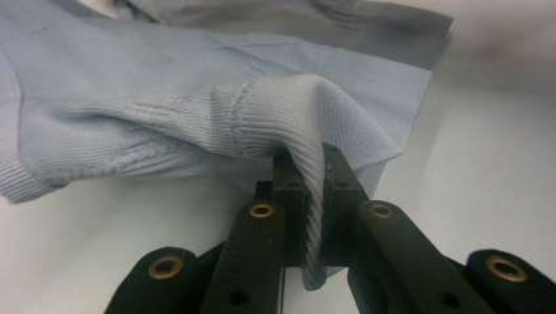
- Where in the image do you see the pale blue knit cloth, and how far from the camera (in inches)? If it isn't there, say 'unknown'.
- [197, 111], 4 inches
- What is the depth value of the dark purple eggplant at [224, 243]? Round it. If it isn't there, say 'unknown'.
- unknown
